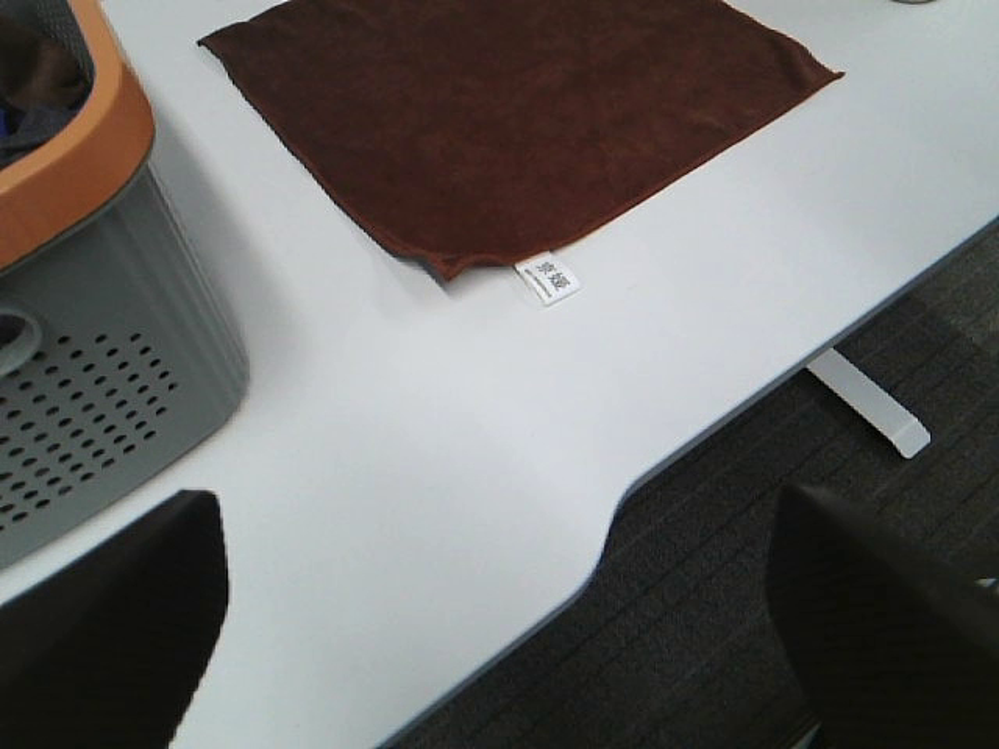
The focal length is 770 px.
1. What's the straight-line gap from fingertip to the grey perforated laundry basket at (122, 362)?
0.255 meters
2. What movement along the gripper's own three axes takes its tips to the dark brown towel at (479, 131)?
Left 0.005 meters, up 0.019 meters and forward 0.436 meters
